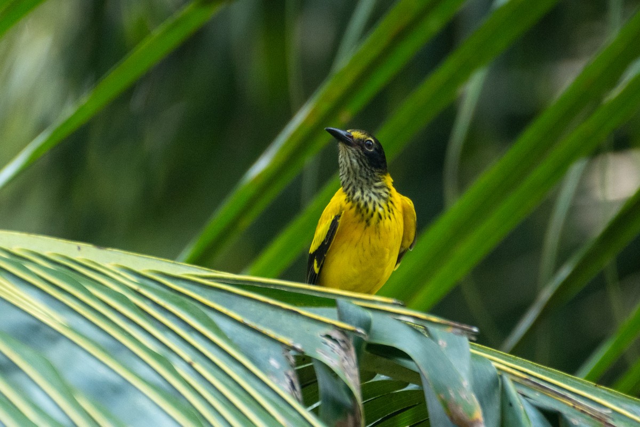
the yellow bird at [361, 221] grasp width (centimetres) ... 6.9
estimated depth of the yellow bird at [361, 221] (centimetres) ... 75.6
